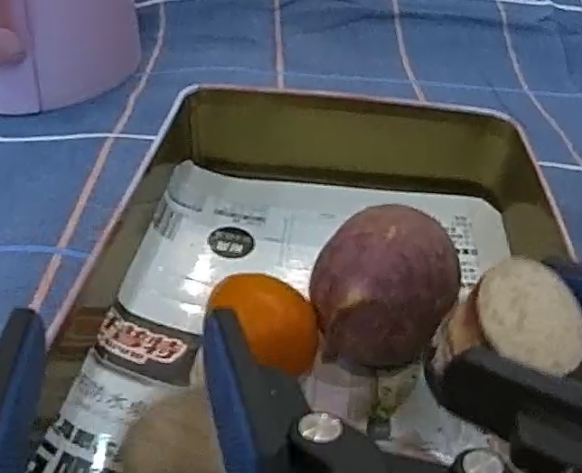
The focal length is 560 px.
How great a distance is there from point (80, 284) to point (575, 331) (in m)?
0.126

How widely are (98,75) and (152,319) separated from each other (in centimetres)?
19.8

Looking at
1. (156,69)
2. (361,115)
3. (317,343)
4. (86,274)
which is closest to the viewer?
(86,274)

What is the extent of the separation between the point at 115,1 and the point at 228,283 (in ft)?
0.763

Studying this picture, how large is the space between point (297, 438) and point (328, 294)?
8.1cm

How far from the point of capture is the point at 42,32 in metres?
0.275

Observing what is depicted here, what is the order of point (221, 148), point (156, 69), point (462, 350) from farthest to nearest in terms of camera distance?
point (156, 69), point (221, 148), point (462, 350)

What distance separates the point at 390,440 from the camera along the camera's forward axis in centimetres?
16.4

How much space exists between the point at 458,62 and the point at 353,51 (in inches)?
3.07

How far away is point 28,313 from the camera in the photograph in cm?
10.2

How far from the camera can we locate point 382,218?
165 millimetres

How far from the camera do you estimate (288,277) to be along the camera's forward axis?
0.695 feet

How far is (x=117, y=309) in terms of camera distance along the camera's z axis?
17.9 cm

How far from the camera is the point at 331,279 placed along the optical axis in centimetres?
16.2

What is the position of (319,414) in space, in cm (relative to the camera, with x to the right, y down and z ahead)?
(0.6, 2.9, 8.8)

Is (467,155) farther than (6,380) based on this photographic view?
Yes

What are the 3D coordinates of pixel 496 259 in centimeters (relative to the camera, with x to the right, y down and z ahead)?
(8.9, 1.1, 22.5)

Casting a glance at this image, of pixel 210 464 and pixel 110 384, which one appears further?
pixel 110 384

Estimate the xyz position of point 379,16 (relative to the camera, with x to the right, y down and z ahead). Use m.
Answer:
(0.072, -0.157, 0.384)

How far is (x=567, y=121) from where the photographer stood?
33.0 centimetres

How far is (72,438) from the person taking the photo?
0.465ft

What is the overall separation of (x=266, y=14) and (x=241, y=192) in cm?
19.7

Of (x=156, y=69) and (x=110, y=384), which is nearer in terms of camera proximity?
(x=110, y=384)
